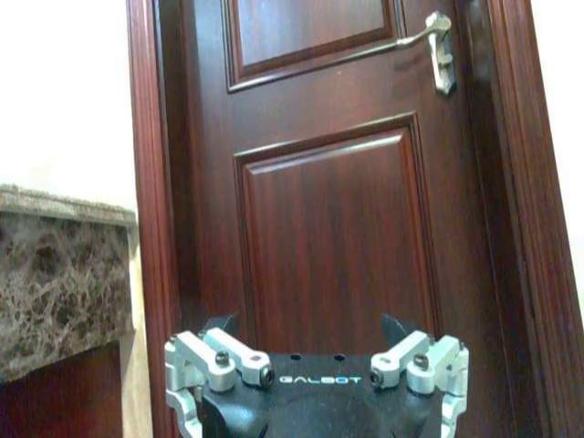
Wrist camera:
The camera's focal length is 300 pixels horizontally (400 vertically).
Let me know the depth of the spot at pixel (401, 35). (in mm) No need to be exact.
about 708 mm
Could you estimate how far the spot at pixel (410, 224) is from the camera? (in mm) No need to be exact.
about 682 mm
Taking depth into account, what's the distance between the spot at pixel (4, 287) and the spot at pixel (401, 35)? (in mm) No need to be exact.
about 827 mm
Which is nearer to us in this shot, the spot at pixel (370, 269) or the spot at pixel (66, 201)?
the spot at pixel (66, 201)
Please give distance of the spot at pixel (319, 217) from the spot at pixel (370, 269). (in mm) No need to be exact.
about 150 mm
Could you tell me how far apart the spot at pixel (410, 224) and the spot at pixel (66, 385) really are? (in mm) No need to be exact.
about 721 mm
